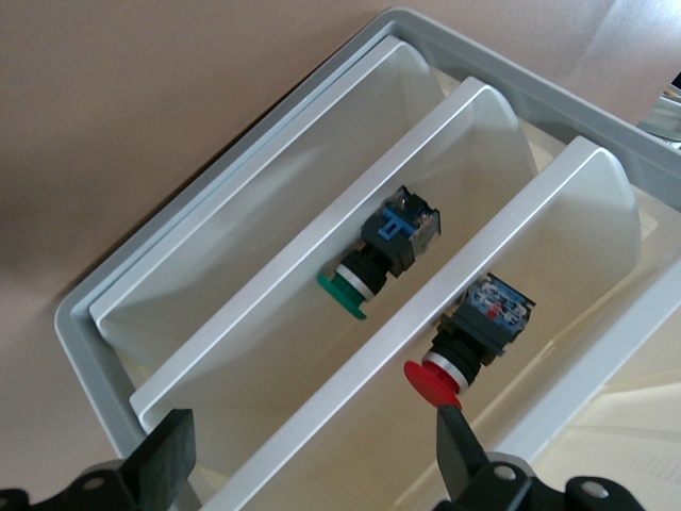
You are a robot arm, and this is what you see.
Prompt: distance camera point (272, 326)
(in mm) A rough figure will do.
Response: Measured from the camera, point (272, 326) is 235 mm away.

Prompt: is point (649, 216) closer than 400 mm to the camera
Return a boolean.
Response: true

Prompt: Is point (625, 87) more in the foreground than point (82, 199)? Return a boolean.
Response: false

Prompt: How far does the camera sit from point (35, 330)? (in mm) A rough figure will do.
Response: Looking through the camera, point (35, 330) is about 247 mm away.

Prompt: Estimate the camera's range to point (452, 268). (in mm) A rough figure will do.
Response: Point (452, 268) has a depth from the camera of 187 mm.

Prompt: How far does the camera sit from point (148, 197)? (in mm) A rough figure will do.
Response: By my estimate, point (148, 197) is 237 mm from the camera.

